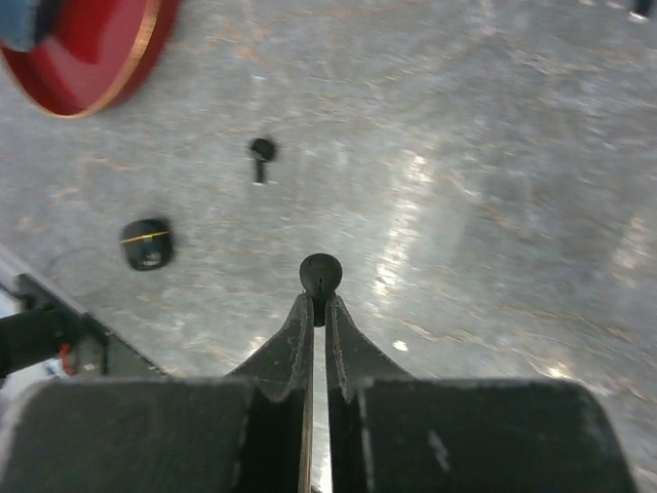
Pixel 354,156 or pixel 473,69: which one is farther away from the camera? Use a full sentence. Answer: Of pixel 354,156 and pixel 473,69, the one sitting further away is pixel 354,156.
Pixel 264,317 or pixel 561,206: which one is farther away from the camera? Use a full sentence. Answer: Of pixel 264,317 and pixel 561,206, the one sitting further away is pixel 264,317.
Pixel 254,61 or pixel 431,28: which one is farther away from the camera? Use a full sentence. Answer: Of pixel 254,61 and pixel 431,28, the one sitting further away is pixel 254,61.
What distance is pixel 484,437 from the camera at (metres)? Roughly is fine. Use a full sentence. Answer: The distance from the camera to pixel 484,437 is 0.03 metres.
what is distance between pixel 254,61 and pixel 484,437
Give it in metres. Roughly is fine. Use a full sentence. Answer: The distance separating pixel 254,61 and pixel 484,437 is roughly 0.28 metres.
Not the pixel distance, the real one: how far is pixel 431,28 from pixel 354,156 (metres)? Roughly is fine. Use a full sentence. Answer: Pixel 431,28 and pixel 354,156 sit about 0.08 metres from each other.
